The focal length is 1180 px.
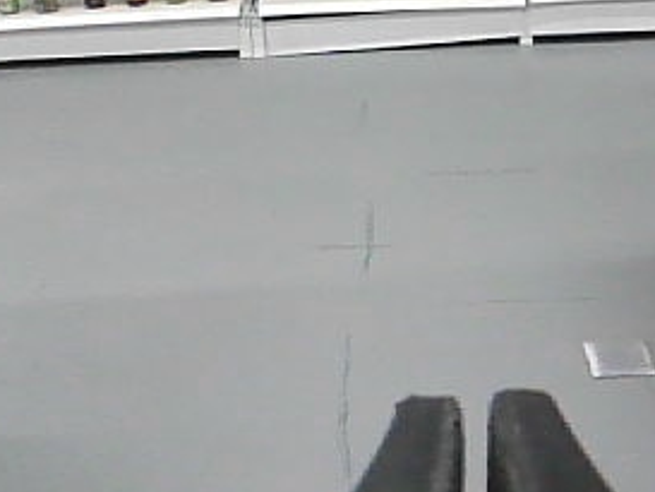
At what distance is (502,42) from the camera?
3974 mm

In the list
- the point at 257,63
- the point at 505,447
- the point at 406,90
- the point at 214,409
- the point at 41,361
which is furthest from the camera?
the point at 257,63

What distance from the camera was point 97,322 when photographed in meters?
2.318

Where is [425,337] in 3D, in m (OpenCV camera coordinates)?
(0.177, 0.166, 2.160)

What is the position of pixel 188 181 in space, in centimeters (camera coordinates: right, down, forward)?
(-34.1, -16.2, 297.9)

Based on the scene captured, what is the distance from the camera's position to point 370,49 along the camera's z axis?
3.979m

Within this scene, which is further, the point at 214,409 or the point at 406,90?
the point at 406,90

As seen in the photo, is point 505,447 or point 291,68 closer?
point 505,447

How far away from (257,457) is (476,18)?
7.876 feet

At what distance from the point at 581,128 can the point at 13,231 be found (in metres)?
1.446

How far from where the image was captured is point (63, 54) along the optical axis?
402.4 centimetres

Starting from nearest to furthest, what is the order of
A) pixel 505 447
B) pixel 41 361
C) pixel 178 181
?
pixel 505 447 → pixel 41 361 → pixel 178 181

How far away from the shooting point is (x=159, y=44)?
4.008 meters

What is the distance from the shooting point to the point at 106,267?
2.541 meters

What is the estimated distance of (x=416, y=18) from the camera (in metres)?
3.933

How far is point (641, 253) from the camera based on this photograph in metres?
2.391

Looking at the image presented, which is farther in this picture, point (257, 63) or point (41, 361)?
point (257, 63)

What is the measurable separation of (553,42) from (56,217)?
1.873 m

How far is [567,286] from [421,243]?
372 mm

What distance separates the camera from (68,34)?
3988 mm

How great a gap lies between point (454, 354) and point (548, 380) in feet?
0.603

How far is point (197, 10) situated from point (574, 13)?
1256mm

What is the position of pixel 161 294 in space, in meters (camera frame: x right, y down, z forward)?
(-0.325, 0.093, 2.414)
